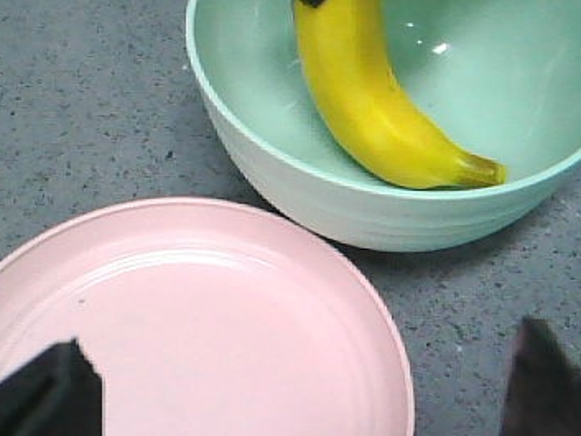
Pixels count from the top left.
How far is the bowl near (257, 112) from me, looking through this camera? 42.0 cm
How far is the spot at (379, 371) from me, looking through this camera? 34.2 cm
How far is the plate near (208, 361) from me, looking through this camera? 35.7 cm
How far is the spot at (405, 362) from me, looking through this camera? 33.3 cm
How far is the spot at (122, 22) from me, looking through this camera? 50.0 cm
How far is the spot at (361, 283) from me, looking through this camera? 35.6 cm
